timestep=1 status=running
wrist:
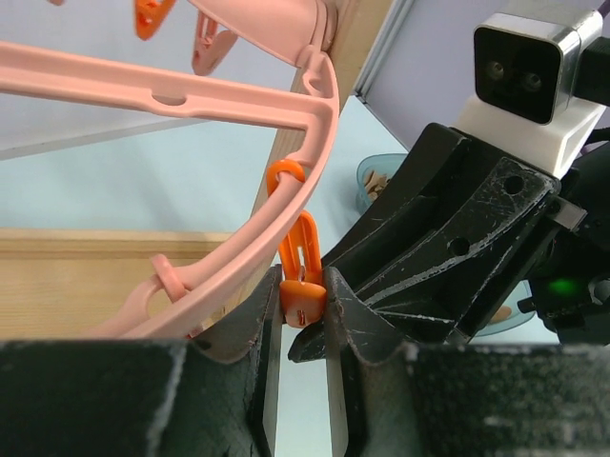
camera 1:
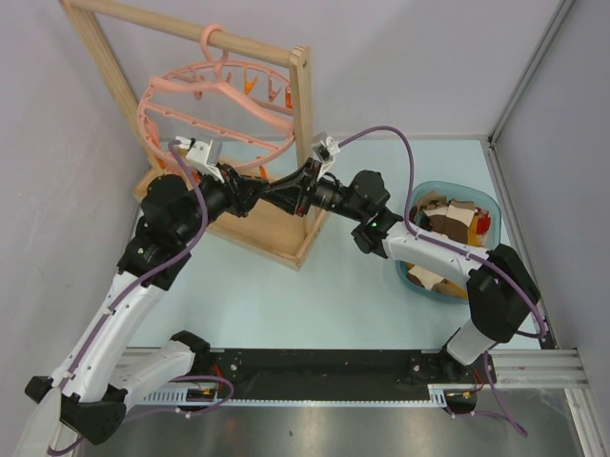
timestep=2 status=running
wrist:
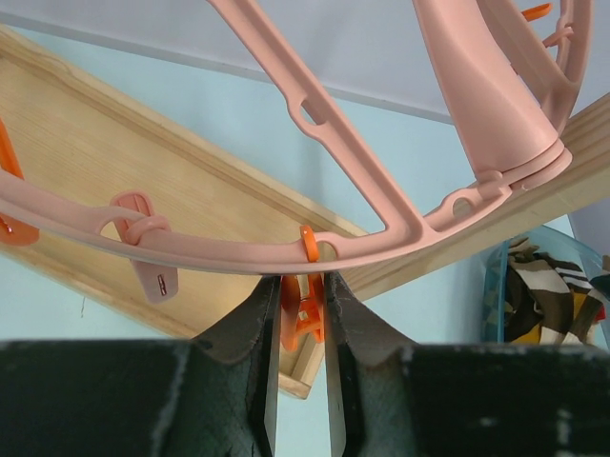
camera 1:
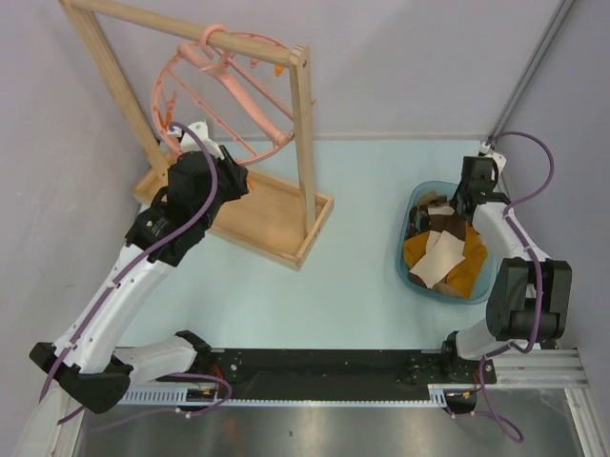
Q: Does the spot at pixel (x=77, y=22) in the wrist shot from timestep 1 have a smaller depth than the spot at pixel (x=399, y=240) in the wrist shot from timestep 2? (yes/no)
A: No.
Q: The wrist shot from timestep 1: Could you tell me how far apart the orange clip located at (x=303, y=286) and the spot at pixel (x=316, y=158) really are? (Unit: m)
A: 0.046
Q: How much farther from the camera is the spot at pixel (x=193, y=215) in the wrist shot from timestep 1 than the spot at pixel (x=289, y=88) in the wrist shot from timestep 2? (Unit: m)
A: 0.469
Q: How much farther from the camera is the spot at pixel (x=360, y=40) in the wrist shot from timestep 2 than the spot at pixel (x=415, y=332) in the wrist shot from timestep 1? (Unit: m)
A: 0.422
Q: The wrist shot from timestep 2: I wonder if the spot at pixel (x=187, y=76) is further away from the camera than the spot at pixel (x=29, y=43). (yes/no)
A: Yes.
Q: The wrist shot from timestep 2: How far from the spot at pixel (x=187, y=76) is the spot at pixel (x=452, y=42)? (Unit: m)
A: 0.552
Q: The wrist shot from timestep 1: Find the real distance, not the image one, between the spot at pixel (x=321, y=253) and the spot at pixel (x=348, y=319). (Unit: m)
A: 0.538
